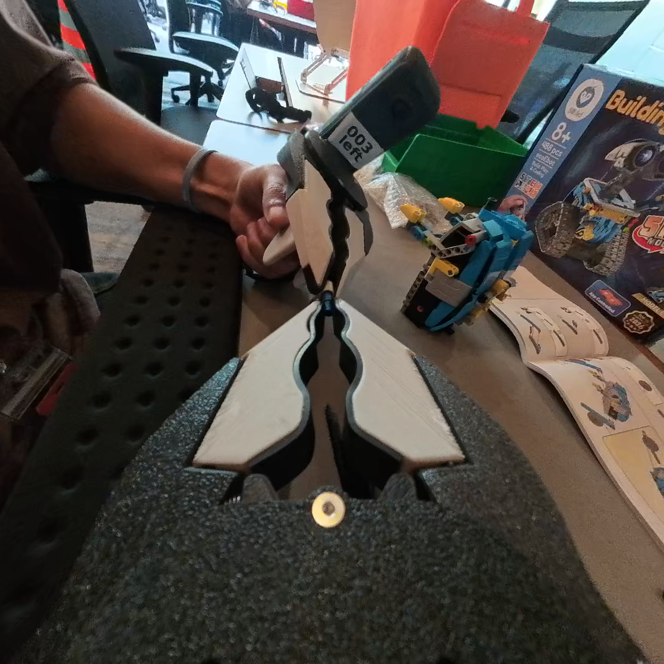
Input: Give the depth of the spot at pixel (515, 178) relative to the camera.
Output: I'd estimate 49.5 centimetres.
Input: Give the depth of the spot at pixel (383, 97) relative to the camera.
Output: I'd estimate 19.6 centimetres.
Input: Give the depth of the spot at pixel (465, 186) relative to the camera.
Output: I'd estimate 53.0 centimetres.
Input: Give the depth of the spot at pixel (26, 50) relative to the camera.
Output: I'd estimate 23.9 centimetres.
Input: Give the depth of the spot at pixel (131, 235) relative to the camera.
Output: I'd estimate 131.8 centimetres.
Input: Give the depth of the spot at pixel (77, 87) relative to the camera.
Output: I'd estimate 26.9 centimetres.
